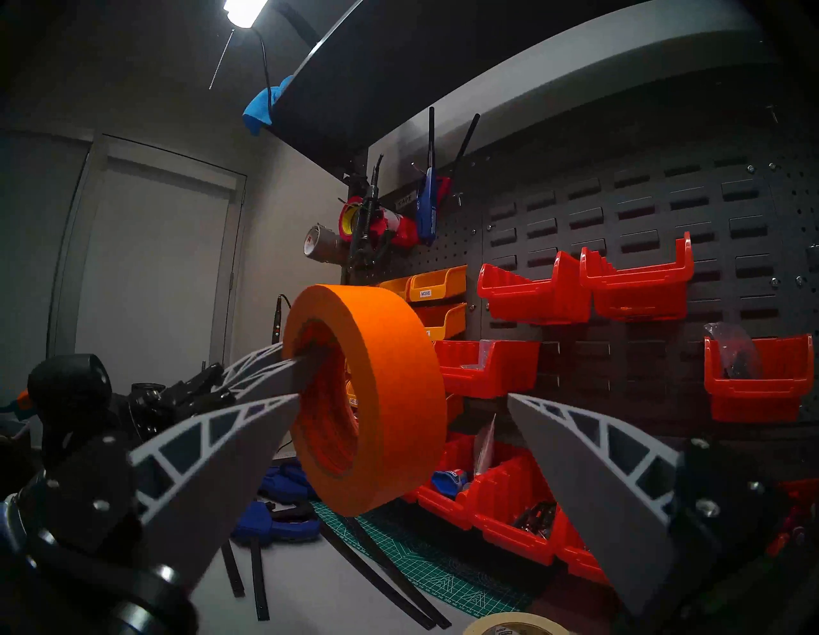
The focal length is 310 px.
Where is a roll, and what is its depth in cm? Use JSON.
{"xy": [390, 400], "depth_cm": 12.2}
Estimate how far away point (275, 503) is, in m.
0.522
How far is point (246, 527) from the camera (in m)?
0.391
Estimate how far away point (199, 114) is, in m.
1.973
